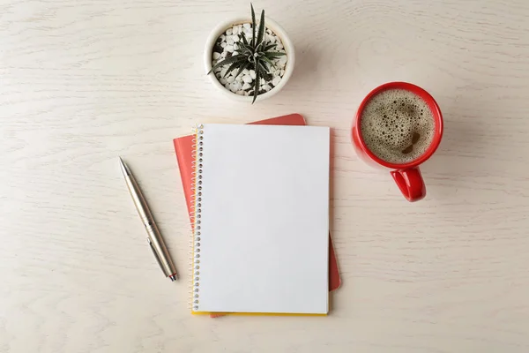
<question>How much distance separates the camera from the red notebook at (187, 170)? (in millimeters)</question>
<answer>801 mm.</answer>
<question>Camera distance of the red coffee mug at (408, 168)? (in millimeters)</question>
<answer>733 mm.</answer>
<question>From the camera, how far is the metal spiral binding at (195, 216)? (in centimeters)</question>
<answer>79 cm.</answer>
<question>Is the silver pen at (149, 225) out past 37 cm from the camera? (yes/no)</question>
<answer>Yes.</answer>
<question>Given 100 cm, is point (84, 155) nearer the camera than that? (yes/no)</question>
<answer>Yes.</answer>
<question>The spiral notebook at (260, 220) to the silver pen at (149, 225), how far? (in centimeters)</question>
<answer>12 cm.</answer>
